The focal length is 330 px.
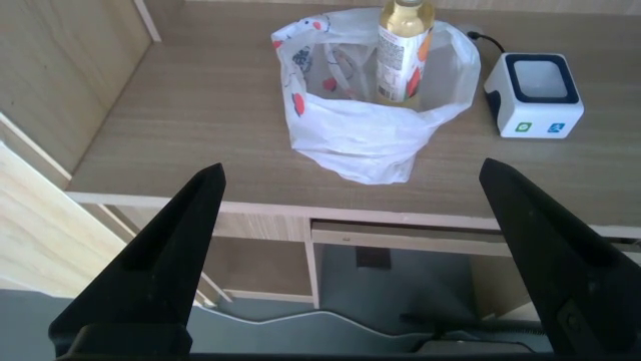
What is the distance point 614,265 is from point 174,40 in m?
0.670

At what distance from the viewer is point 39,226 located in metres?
0.529

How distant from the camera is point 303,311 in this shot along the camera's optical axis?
3.282 feet

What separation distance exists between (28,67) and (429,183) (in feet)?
1.601

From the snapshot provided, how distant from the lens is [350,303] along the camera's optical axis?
39.87 inches

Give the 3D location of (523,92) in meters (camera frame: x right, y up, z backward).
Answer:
(0.269, 0.128, -0.439)

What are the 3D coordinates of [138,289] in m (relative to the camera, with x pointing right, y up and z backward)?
(-0.042, -0.023, -0.076)

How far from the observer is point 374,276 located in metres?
1.058

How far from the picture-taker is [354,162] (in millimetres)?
398

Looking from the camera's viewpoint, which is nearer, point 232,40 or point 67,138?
point 67,138

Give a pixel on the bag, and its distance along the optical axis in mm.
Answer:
(361,140), 378 mm

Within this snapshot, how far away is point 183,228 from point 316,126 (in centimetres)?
30.1

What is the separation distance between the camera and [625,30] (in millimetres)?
622

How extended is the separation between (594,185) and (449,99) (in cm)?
21.8

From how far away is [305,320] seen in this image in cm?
98.8

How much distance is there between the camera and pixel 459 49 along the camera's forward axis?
47.0 centimetres

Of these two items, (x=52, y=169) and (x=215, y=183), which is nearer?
(x=215, y=183)

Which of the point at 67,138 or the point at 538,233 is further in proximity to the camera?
the point at 67,138
